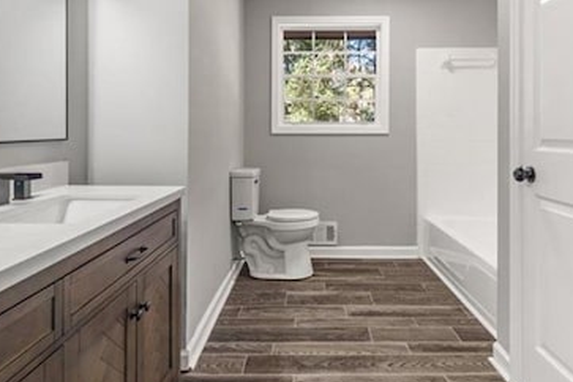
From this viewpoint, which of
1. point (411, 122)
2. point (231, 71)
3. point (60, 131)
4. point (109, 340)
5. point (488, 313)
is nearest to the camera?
point (109, 340)

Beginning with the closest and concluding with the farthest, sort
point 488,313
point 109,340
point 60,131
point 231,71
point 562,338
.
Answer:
1. point 109,340
2. point 562,338
3. point 60,131
4. point 488,313
5. point 231,71

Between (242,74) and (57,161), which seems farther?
(242,74)

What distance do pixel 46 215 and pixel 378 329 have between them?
1.76 meters

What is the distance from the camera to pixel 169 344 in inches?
67.3

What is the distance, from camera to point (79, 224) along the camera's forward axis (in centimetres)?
108

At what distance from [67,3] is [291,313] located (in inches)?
78.5

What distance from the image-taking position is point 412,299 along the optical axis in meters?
2.99

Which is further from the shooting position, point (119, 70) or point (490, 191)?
point (490, 191)

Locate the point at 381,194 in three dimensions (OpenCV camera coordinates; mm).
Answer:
(845, 25, 3960)

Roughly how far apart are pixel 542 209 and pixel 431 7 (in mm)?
2726

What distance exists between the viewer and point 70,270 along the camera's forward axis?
1006 mm

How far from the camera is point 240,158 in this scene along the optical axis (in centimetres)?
386

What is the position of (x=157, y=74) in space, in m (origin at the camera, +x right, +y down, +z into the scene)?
(-0.59, -0.54, 2.05)

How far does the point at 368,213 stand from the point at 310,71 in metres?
1.38

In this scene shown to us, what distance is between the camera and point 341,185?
397cm

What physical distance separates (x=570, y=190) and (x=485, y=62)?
2712 mm

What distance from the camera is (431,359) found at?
2.18m

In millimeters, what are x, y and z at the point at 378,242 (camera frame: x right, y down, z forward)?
(817, 442, 3991)

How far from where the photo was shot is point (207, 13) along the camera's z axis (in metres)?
2.43

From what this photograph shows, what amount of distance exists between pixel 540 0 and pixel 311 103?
2.52 metres

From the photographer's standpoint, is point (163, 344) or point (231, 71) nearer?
point (163, 344)

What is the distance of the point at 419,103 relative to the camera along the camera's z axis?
3882 millimetres
